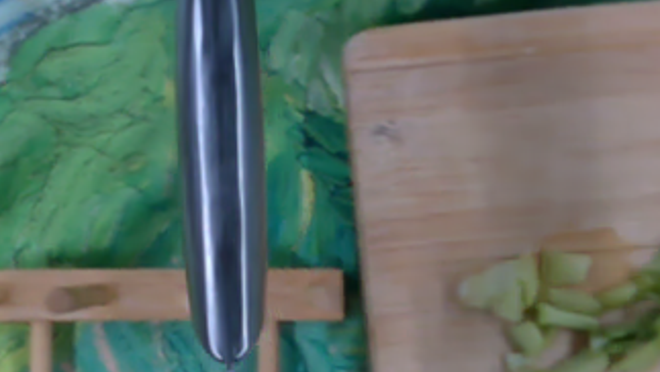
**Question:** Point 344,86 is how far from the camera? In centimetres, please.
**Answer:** 39.3 centimeters

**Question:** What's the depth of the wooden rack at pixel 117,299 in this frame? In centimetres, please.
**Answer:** 37.2 centimeters

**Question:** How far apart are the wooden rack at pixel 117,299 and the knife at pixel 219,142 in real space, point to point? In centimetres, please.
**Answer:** 22.3 centimeters

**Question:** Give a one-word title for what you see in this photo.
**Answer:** Chopping

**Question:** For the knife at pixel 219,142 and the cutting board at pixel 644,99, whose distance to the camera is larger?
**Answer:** the cutting board

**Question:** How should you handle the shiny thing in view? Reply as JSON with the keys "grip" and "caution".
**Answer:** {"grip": "firm, around the smooth metal handle", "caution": "it may slip, and there may be a blade out of view, so move slowly"}

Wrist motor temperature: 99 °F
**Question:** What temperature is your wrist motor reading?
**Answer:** My wrist motor is reading 99 °F.

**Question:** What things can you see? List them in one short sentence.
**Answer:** I can see a metal handle, a wooden cutting board with chopped green pieces on it, a wooden rack and a painted green surface.

